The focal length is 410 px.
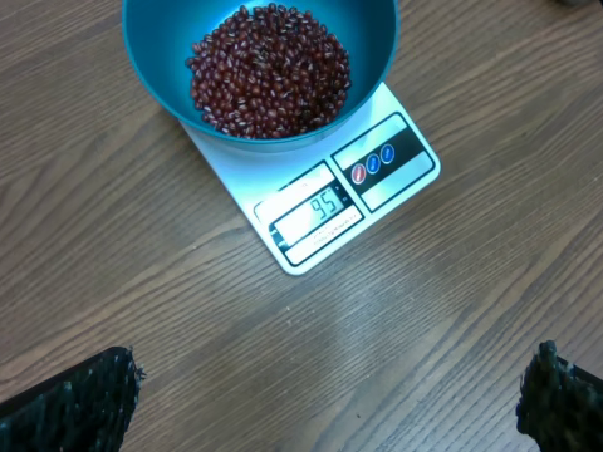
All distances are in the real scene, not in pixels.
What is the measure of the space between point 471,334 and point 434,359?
37 millimetres

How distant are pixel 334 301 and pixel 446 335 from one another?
0.093m

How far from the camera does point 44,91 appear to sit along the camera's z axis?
0.354 meters

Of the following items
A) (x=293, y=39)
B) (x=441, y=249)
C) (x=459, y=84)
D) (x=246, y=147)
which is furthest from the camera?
(x=459, y=84)

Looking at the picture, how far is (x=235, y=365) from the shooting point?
0.313 metres

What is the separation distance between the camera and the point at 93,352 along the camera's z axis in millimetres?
316

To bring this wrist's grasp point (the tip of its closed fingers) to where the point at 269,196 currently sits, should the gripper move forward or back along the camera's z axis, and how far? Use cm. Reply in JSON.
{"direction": "forward", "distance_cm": 21.9}

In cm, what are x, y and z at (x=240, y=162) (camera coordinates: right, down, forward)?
(-4.6, -4.8, 31.6)

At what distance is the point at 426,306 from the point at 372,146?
0.135 metres

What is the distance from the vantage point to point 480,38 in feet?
1.176

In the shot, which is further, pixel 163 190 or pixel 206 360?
pixel 163 190

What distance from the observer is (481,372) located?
0.309 metres

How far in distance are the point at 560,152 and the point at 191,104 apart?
1.013 ft

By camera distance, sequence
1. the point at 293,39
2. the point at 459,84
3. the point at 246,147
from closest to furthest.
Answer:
the point at 246,147
the point at 293,39
the point at 459,84

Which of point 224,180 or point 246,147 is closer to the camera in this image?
point 246,147

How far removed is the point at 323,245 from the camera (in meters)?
0.312

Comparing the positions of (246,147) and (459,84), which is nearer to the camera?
(246,147)

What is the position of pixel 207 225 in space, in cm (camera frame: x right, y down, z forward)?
(-7.3, 0.0, 33.2)

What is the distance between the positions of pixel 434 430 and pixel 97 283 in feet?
0.922

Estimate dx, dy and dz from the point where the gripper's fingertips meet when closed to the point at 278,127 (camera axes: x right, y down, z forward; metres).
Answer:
(-0.023, -0.103, 0.195)

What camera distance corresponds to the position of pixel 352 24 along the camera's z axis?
304mm

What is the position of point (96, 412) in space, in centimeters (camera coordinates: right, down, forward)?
(-4.1, 3.7, 8.4)

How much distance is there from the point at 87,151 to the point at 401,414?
1.065 ft

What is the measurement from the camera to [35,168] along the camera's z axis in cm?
34.2

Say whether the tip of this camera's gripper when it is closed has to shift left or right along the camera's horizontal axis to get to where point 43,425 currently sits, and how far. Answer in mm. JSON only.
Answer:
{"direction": "left", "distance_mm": 50}

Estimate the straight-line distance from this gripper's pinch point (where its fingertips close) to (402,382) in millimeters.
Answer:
241

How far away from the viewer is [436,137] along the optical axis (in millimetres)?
342
